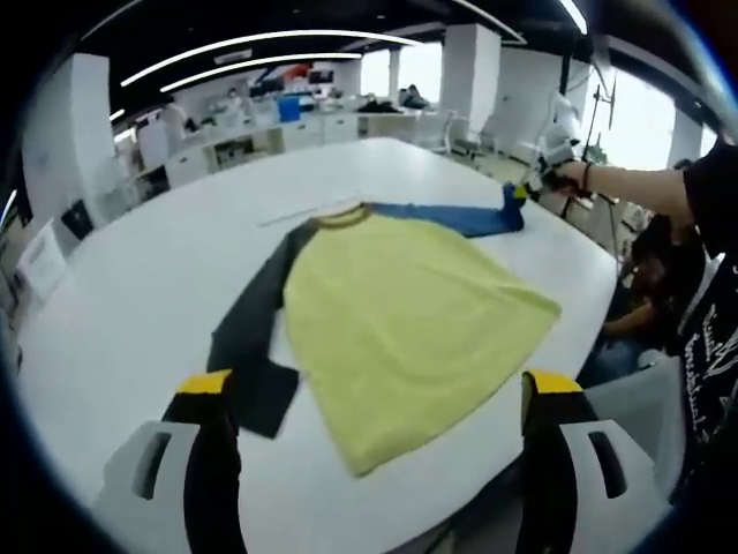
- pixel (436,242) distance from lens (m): 0.430
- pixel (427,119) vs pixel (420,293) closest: pixel (420,293)
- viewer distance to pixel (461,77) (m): 3.046
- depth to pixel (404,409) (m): 0.221
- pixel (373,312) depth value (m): 0.314
